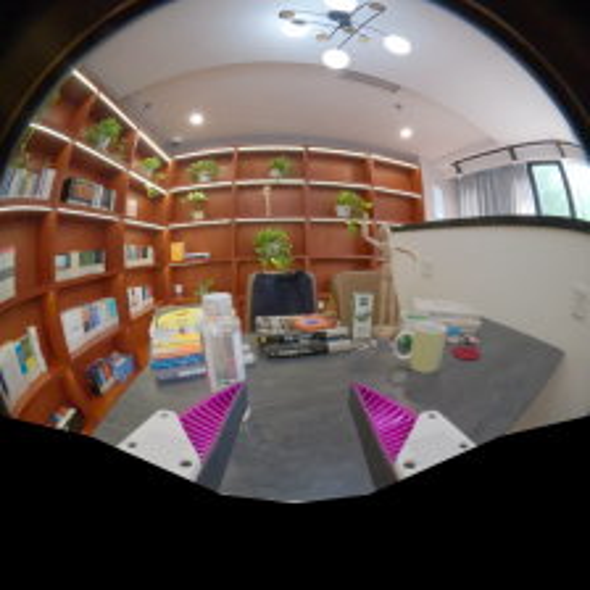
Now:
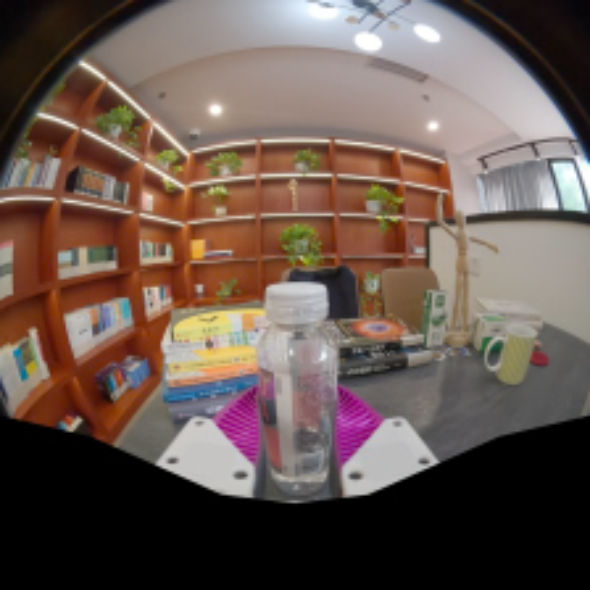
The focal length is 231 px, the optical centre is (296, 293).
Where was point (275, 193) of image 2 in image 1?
[250, 199]
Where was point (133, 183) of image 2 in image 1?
[118, 190]
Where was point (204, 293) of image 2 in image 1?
[182, 293]
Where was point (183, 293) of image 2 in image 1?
[163, 293]
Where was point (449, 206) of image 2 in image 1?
[419, 211]
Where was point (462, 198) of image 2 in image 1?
[433, 203]
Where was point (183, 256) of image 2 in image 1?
[163, 259]
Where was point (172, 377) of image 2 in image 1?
[157, 353]
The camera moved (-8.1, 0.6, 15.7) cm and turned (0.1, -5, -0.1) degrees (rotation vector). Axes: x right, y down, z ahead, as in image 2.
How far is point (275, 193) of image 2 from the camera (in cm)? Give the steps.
In image 1: (250, 199)
Lens distortion: too large to triangulate
Depth ≈ 234.1 cm
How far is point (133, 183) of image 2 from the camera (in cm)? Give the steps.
In image 1: (118, 190)
Lens distortion: too large to triangulate
Depth ≈ 128.4 cm
